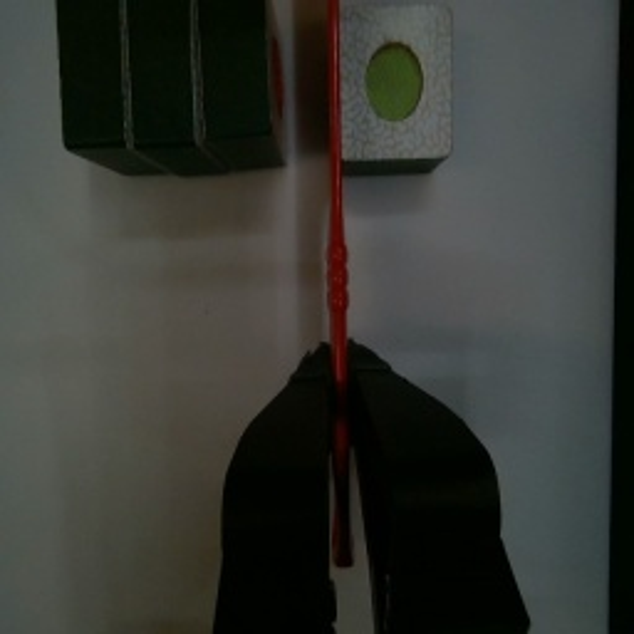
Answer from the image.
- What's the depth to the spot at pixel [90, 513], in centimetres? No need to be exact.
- Around 16 cm
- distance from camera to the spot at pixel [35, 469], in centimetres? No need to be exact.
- Around 16 cm
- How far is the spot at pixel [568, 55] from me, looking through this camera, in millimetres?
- Around 142 mm
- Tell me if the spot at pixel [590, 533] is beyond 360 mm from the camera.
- No
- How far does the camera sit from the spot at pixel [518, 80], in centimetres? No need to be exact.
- Around 14 cm
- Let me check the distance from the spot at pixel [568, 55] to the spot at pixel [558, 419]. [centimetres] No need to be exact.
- Around 10 cm
